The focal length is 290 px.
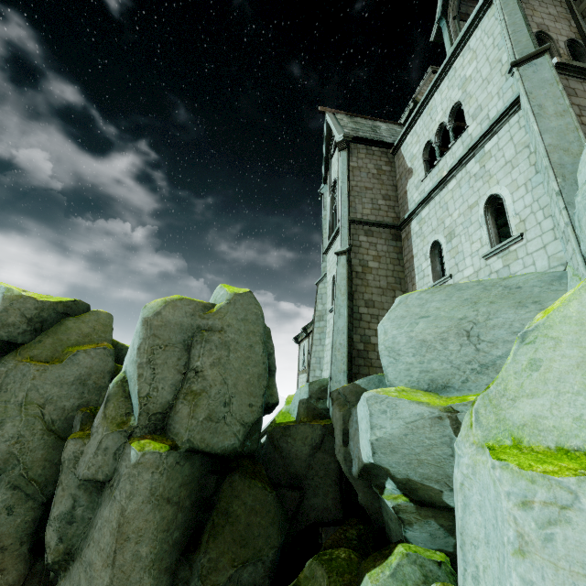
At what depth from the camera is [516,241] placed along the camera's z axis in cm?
859

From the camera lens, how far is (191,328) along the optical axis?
29.8ft

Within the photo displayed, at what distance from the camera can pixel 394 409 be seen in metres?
6.45

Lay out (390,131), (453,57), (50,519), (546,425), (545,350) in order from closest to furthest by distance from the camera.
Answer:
(546,425)
(545,350)
(50,519)
(453,57)
(390,131)

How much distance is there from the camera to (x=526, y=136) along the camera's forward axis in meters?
8.73

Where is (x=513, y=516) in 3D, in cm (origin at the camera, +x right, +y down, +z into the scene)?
(132, 134, 176)

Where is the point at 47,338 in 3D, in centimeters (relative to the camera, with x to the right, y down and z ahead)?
(-779, 144, 928)

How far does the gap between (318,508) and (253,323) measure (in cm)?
684

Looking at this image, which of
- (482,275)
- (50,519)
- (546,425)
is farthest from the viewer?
(482,275)

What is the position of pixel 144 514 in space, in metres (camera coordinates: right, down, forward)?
(-3.35, 4.97, 6.59)

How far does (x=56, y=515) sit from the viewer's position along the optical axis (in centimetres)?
709

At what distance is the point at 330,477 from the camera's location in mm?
10398

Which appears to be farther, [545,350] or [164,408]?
[164,408]

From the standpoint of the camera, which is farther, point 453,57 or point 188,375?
point 453,57

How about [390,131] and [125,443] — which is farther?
[390,131]

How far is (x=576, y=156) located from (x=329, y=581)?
11.1 meters

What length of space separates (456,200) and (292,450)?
11.6 metres

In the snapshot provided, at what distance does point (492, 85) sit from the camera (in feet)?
33.8

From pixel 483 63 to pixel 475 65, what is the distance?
0.51 metres

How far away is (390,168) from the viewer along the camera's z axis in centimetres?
1725

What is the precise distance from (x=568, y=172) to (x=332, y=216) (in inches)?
503

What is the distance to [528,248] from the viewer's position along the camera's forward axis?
8.26m

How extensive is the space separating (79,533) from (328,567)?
5962 mm
